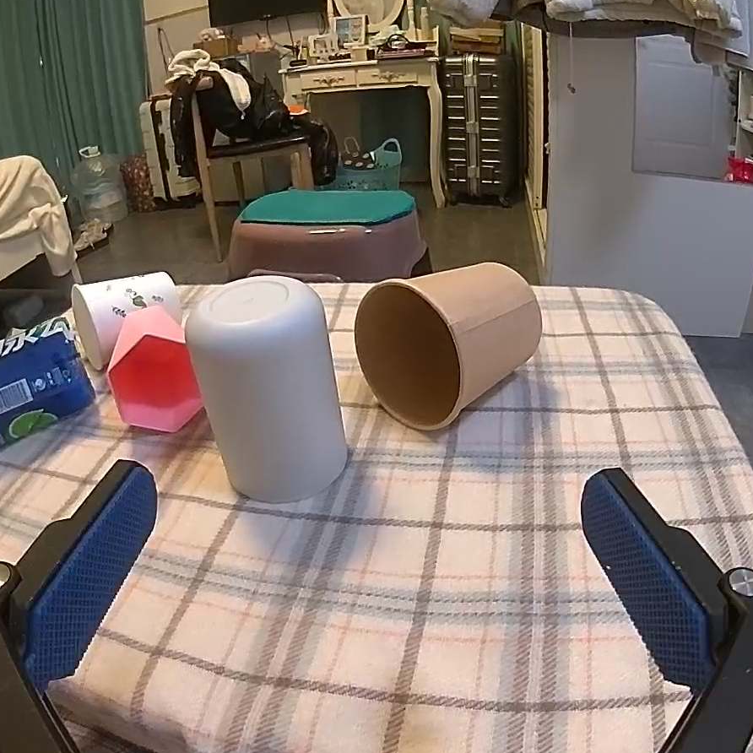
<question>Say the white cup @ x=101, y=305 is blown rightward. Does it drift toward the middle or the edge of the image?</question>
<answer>the middle</answer>
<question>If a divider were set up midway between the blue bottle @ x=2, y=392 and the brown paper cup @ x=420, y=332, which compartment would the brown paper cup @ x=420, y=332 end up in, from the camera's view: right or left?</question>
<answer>right</answer>
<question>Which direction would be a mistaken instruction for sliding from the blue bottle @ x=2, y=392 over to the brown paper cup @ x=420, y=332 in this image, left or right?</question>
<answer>left</answer>
